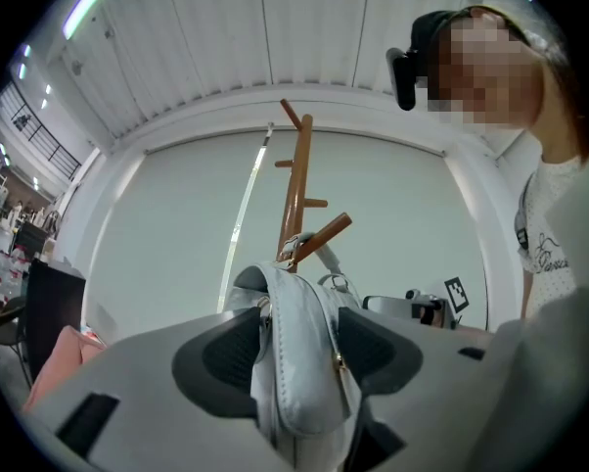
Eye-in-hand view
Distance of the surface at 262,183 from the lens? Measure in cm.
88.9 centimetres.
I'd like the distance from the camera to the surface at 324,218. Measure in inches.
30.5 inches.
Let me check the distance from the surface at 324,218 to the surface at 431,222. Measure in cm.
71.2 centimetres.
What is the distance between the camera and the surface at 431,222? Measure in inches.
28.7 inches.
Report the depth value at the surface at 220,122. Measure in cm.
112.3 centimetres.
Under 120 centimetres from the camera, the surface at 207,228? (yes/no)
Yes.
